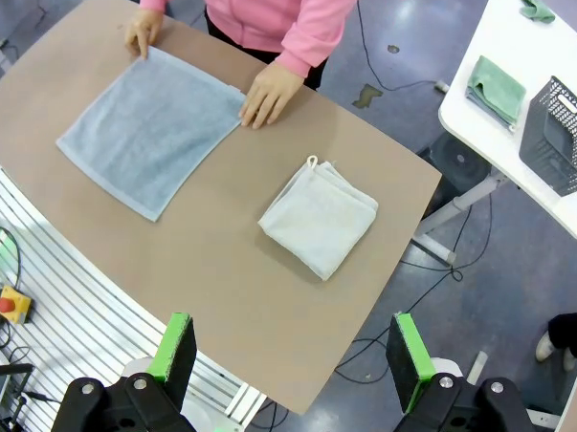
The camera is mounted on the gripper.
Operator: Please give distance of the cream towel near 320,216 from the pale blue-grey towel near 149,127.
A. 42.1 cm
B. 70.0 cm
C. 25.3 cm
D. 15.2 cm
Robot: A
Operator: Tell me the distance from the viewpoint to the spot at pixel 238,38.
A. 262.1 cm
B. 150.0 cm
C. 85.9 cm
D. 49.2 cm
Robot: C
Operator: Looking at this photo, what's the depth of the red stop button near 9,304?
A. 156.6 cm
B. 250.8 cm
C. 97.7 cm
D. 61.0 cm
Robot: D
